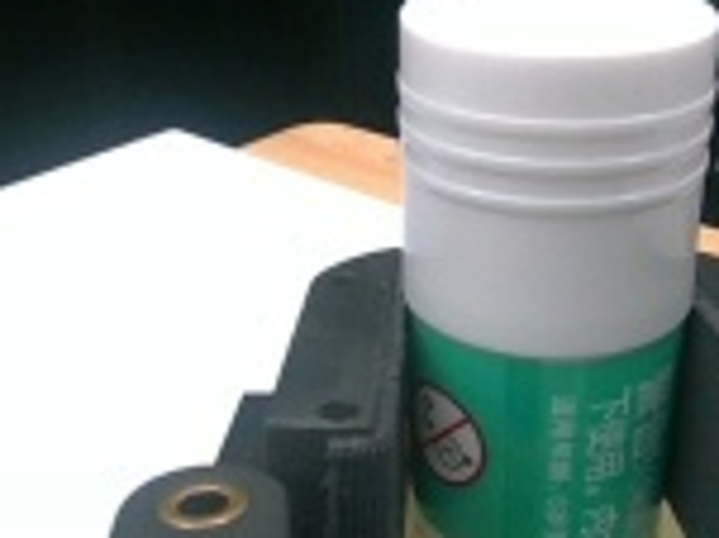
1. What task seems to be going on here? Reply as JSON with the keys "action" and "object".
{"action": "gripping", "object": "cylindrical container"}
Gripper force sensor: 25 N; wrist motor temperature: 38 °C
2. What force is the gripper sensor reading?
The gripper force sensor reads 25 N.
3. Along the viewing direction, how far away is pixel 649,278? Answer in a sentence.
Along the camera's viewing axis, pixel 649,278 is 8.2 centimetres out.
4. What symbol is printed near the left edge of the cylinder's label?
A red circle with a slash
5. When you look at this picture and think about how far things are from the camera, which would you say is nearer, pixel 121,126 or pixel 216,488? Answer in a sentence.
Of pixel 121,126 and pixel 216,488, the lower depth value goes to pixel 216,488.
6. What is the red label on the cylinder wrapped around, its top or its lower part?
Lower part, but the label is green.
